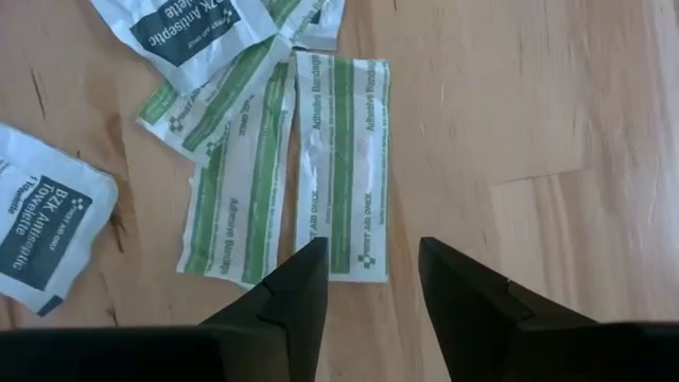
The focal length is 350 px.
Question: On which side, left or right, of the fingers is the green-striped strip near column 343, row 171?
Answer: Left.

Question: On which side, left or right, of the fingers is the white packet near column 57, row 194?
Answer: Left.

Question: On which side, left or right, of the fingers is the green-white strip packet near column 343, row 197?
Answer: Left.

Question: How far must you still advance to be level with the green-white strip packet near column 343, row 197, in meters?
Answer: 0.022 meters.

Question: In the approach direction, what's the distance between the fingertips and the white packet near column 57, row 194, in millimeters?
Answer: 17 millimeters.

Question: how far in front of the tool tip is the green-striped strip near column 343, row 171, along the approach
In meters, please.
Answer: 0.025 meters.

